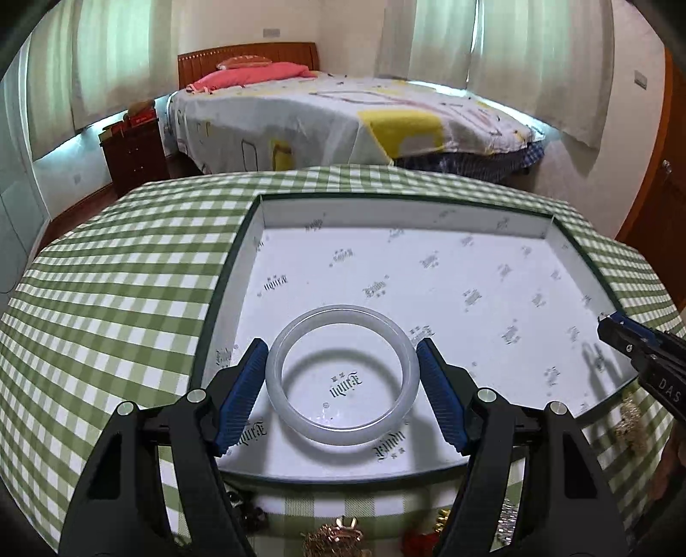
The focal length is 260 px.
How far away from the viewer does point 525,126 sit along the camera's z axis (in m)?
1.007

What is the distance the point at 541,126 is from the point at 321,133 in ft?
4.909

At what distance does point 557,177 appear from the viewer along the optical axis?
1.120 metres

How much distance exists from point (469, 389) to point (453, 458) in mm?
70

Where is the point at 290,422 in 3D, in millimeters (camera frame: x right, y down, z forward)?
(-22, 61, 99)

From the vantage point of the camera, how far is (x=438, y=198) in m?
0.232

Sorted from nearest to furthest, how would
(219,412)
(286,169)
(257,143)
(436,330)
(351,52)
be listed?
(219,412) → (436,330) → (286,169) → (257,143) → (351,52)

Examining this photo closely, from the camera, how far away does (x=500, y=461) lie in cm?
4.4

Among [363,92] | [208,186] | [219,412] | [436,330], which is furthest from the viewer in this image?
[363,92]

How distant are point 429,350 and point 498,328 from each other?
0.350 ft

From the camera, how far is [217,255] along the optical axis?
21.6 cm

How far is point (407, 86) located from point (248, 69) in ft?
3.768

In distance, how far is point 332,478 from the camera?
10.3 cm

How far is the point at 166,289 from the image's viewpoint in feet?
0.604

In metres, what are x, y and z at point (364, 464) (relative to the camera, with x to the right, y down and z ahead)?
(0.011, 0.093, 0.109)

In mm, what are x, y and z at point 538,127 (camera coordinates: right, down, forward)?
(1158, -890, 1047)

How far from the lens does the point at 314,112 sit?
414 mm

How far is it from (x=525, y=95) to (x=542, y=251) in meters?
1.458

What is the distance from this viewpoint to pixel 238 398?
7.7 cm

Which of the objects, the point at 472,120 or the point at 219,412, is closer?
the point at 219,412

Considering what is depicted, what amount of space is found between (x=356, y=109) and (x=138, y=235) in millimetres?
387

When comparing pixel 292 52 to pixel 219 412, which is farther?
pixel 292 52
